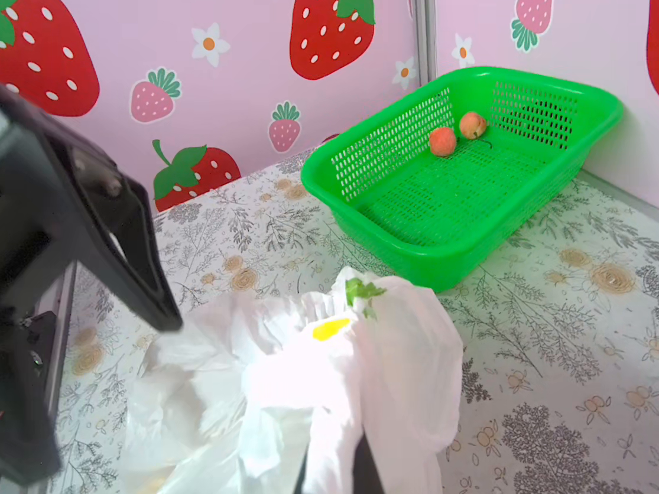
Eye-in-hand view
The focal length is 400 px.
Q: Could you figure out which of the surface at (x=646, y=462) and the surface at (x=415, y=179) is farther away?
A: the surface at (x=415, y=179)
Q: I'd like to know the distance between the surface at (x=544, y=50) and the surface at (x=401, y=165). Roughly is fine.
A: 257 mm
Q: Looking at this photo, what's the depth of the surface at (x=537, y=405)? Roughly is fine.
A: 353 mm
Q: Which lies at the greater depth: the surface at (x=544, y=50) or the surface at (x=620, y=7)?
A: the surface at (x=544, y=50)
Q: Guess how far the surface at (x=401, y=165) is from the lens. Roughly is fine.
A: 621 mm
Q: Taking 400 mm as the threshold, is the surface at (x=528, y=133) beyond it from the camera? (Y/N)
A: Y
